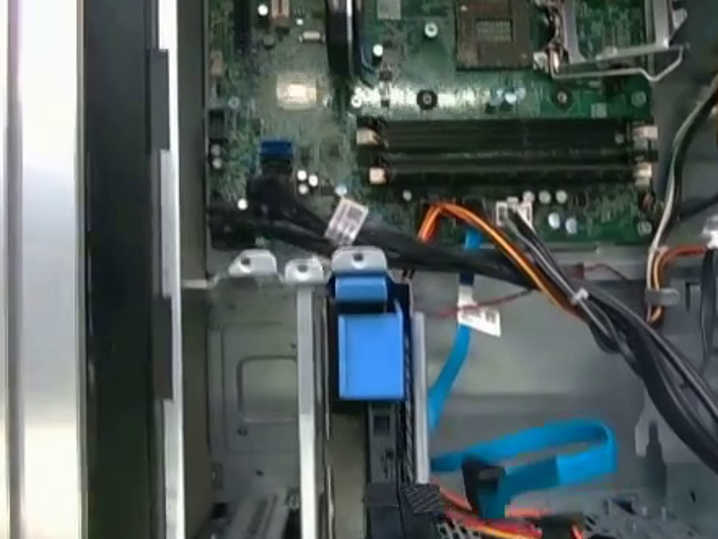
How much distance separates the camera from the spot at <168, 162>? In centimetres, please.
19.8 centimetres.
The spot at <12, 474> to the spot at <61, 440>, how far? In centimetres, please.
Around 3.4 centimetres, point to point.
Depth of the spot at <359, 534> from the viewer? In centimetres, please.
About 21.1 centimetres.
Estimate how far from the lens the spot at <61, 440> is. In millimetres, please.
The spot at <61, 440> sits about 361 millimetres away.
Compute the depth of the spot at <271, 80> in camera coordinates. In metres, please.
That's 0.351 metres.
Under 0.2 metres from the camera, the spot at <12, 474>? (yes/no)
no
